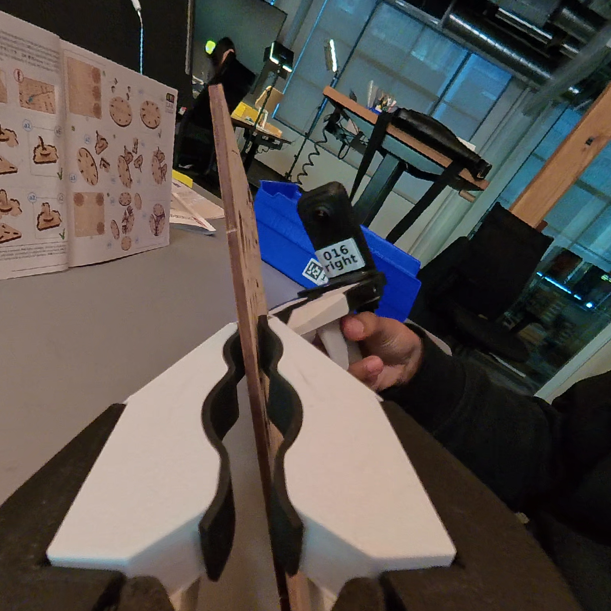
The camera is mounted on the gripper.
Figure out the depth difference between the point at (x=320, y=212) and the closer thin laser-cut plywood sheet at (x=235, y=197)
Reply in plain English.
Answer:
Subtracting the depth of the thin laser-cut plywood sheet at (x=235, y=197) from that of the point at (x=320, y=212) gives 10.7 in.
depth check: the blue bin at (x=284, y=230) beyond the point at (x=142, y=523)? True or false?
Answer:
true
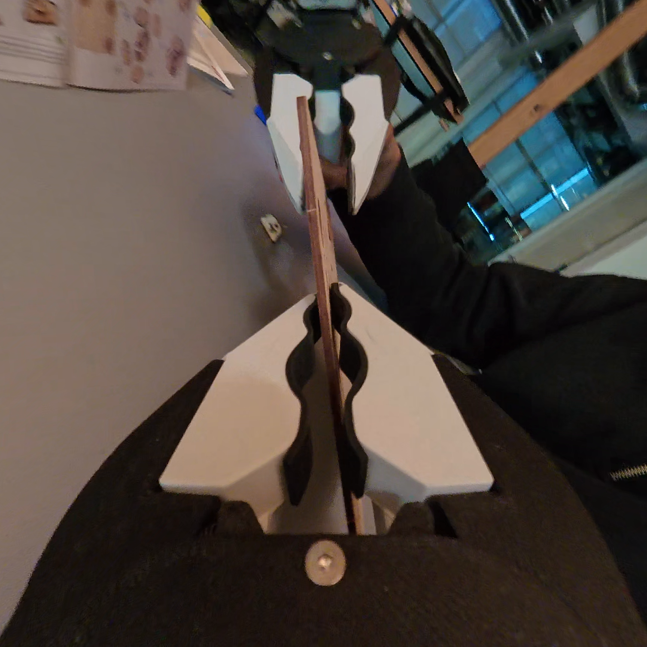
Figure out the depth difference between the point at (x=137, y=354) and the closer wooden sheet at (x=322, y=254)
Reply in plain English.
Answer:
Subtracting the depth of the wooden sheet at (x=322, y=254) from that of the point at (x=137, y=354) gives 2.8 in.
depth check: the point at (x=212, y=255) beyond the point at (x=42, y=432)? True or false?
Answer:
true
